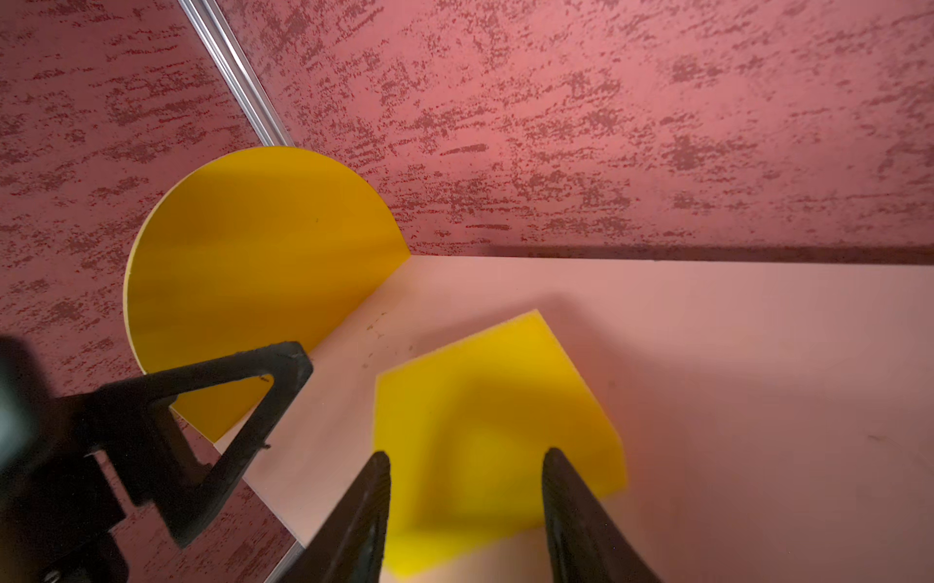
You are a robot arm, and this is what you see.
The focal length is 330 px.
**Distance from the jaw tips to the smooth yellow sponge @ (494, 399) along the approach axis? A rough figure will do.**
3 centimeters

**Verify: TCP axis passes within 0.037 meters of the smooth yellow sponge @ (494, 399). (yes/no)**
yes

